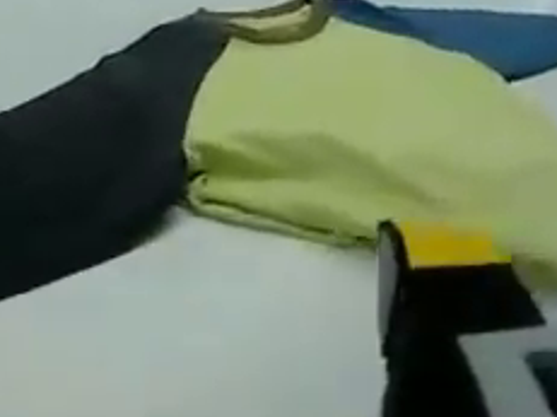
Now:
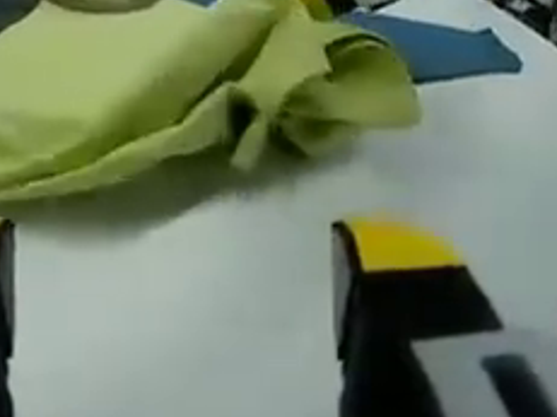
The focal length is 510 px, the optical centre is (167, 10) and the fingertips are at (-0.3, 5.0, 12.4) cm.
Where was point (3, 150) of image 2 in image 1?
[255, 178]
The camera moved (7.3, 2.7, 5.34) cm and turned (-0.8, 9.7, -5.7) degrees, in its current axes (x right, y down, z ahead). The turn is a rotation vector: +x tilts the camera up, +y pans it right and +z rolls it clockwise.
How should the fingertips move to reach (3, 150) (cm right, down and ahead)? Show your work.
Same point in image 1: (255, 178)
Lens distortion: too large to triangulate
Depth ≈ 23.1 cm
Right of the camera ≈ -8.0 cm
Down from the camera ≈ 6.8 cm
From the fingertips = (right, down, depth) - fingertips = (-8.0, 6.8, 23.1) - (-0.3, 5.0, 12.4) = (-7.7, 1.8, 10.7) cm
If I closed now, would that point be between the fingertips? no
